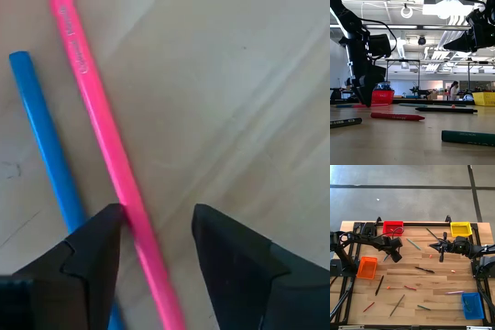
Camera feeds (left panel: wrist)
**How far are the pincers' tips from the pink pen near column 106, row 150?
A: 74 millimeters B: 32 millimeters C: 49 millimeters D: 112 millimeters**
B

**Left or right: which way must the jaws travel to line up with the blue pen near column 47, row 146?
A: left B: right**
A

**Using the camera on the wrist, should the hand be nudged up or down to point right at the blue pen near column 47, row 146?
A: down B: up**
B

